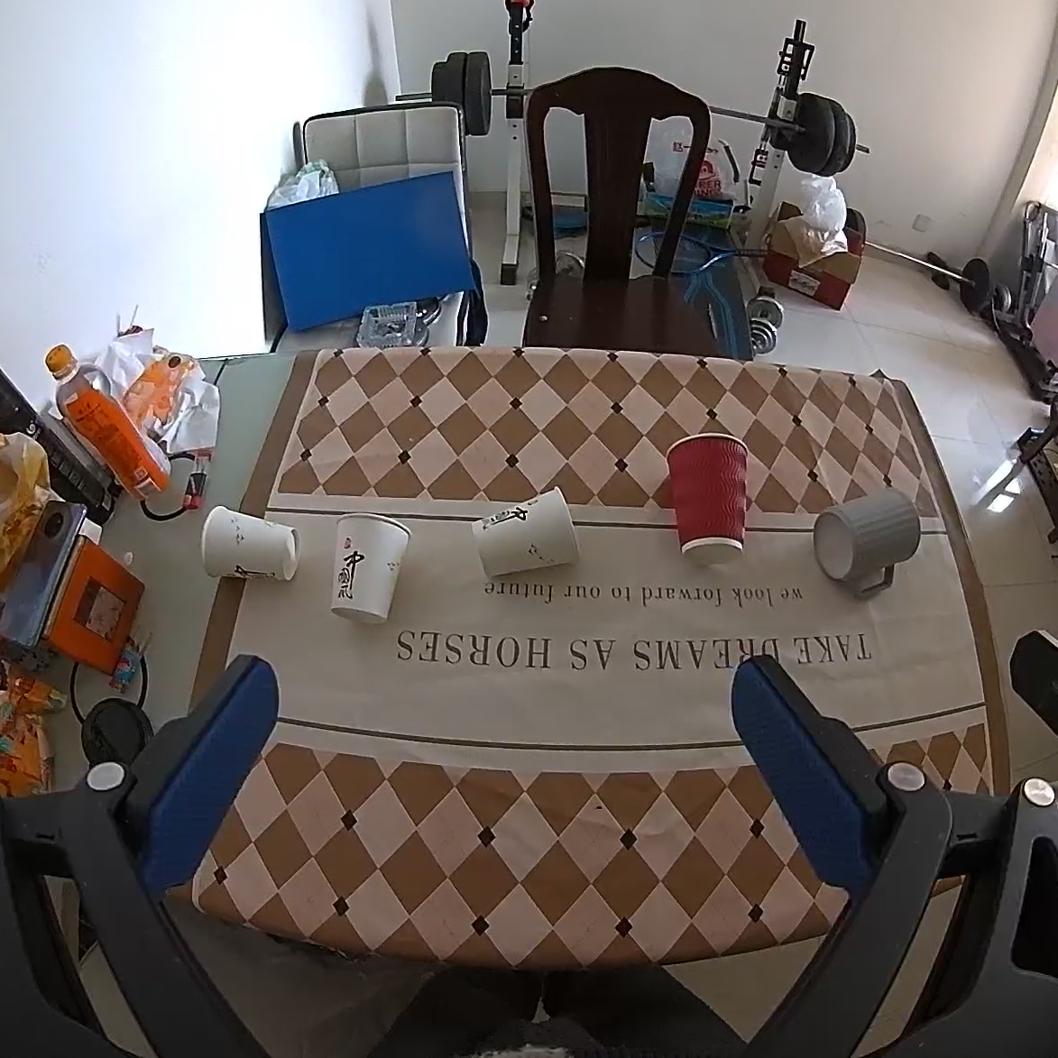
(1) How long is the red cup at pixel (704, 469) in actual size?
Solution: Judging from the image, the red cup at pixel (704, 469) is about 12.7 centimetres long.
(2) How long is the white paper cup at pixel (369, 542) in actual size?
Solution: Judging from the image, the white paper cup at pixel (369, 542) is about 9.7 centimetres long.
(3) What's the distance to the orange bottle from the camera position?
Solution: The camera sees the orange bottle at a depth of 44.8 centimetres.
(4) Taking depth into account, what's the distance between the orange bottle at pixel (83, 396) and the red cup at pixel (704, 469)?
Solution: The actual distance between the orange bottle at pixel (83, 396) and the red cup at pixel (704, 469) is close to 63.7 centimetres.
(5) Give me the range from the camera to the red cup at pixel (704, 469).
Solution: The red cup at pixel (704, 469) lies at roughly 51.1 centimetres from the camera.
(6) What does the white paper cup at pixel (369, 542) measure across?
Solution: The breadth of the white paper cup at pixel (369, 542) is about 5.9 centimetres.
